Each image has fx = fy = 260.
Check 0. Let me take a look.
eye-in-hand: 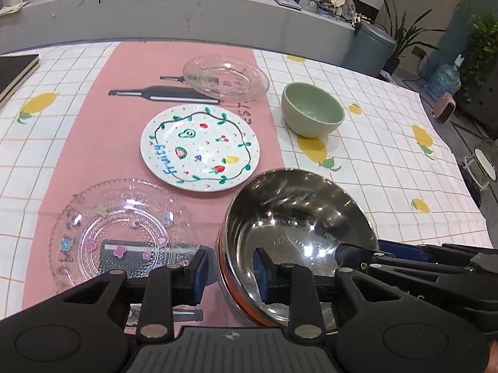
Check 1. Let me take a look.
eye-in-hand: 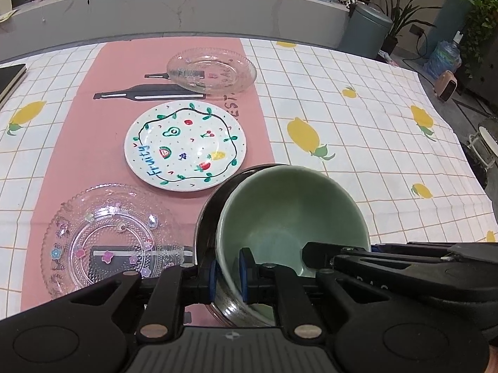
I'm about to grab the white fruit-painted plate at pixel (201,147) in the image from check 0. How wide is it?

It measures about 15.2 cm.

